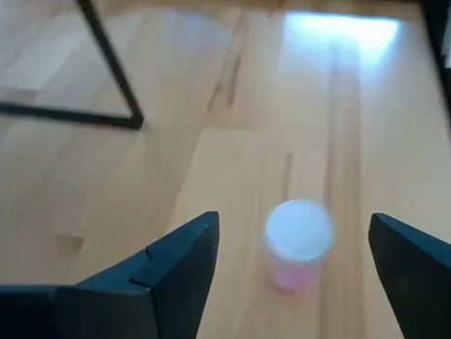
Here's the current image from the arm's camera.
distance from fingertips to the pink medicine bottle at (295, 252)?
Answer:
1.6 cm
